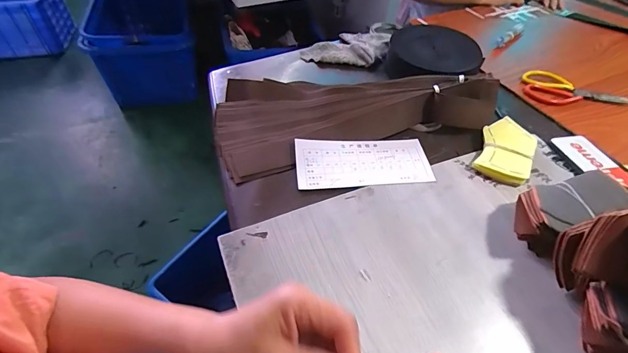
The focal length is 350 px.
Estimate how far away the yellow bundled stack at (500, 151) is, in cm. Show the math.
Endpoints: (515, 121), (496, 181)
Real size ≈ 10.2 cm
Size in pixels = √((515 - 496)² + (181 - 121)²) = 63 px
Distance from the camera = focal length × real size / size in pixels = 350 × 10.2 / 63 = 56.7 cm
